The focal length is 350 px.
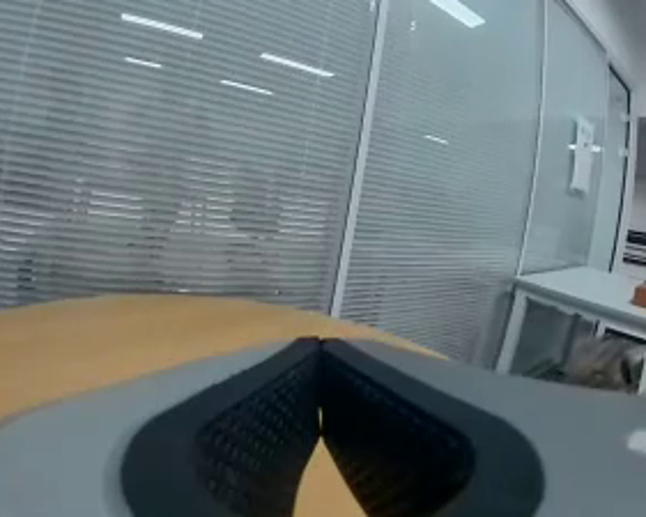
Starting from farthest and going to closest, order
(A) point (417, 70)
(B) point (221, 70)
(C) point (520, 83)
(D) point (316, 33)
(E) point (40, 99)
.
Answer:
(C) point (520, 83) → (A) point (417, 70) → (D) point (316, 33) → (B) point (221, 70) → (E) point (40, 99)

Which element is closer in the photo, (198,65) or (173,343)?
(173,343)

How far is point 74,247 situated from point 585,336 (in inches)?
140.35

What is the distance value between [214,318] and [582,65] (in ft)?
8.455

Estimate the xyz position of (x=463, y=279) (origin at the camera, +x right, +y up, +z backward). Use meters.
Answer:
(0.599, -0.104, -1.460)

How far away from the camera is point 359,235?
1.114 meters

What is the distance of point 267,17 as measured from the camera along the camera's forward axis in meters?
0.776

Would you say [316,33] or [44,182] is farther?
[316,33]

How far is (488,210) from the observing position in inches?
56.67

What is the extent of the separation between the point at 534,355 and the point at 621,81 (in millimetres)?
2600

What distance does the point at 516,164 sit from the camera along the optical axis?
1486 millimetres

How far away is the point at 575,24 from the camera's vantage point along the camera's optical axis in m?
1.619

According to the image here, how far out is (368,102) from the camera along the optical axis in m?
0.996

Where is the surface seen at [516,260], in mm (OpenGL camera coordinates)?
(978, -45, -1664)

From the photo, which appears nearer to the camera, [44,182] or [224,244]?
[44,182]

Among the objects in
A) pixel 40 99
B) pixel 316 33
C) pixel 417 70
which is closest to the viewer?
pixel 40 99

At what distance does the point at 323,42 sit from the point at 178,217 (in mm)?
644

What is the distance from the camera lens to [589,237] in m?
2.251

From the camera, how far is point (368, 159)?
41.47 inches

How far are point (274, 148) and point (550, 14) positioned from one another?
184.9 cm

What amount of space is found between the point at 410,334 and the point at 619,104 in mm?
2989

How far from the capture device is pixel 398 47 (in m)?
0.996

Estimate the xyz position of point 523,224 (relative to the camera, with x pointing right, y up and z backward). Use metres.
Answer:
(1.012, 0.138, -1.623)
